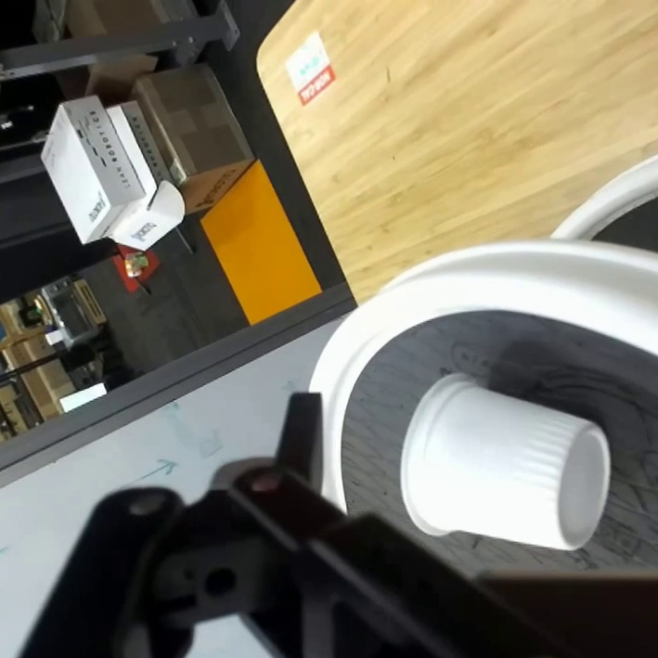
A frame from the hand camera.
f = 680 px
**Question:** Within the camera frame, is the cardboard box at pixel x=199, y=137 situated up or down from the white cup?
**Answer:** Up.

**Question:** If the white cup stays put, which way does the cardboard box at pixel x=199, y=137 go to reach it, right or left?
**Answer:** Right.

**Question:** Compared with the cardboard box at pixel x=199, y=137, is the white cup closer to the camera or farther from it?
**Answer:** Closer.

